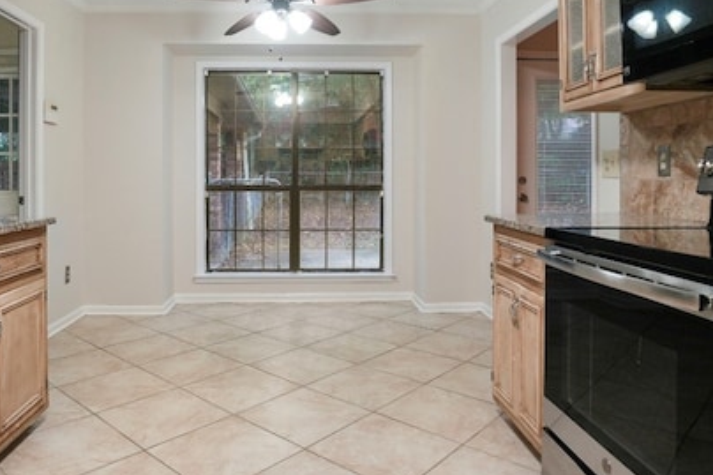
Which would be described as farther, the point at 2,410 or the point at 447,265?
the point at 447,265

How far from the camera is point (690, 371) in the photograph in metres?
1.17

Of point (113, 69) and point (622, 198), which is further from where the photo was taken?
point (113, 69)

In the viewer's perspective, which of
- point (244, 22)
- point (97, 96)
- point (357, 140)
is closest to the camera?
point (244, 22)

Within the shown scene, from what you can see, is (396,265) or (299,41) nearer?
(299,41)

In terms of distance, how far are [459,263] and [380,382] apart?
1.74 m

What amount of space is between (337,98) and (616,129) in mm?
2527

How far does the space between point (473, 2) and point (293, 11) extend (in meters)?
1.73

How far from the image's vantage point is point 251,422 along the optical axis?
7.54 feet

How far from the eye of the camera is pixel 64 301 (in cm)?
361

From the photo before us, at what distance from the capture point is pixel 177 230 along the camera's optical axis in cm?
431

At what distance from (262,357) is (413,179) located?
219 centimetres

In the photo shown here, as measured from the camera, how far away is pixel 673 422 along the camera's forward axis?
124 centimetres

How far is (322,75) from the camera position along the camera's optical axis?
4392mm

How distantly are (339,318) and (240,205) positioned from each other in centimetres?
143

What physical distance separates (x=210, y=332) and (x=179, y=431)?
1.44m

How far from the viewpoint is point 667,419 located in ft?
4.14

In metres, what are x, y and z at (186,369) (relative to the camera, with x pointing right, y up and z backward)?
(-1.02, -0.77, -2.88)

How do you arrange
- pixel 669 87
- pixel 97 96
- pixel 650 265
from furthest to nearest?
pixel 97 96, pixel 669 87, pixel 650 265

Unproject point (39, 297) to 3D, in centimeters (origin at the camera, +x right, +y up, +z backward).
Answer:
(-143, -26, -209)

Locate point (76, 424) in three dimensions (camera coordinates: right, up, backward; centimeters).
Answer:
(-129, -84, -221)

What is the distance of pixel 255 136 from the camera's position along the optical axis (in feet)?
14.5

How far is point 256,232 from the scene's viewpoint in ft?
15.0
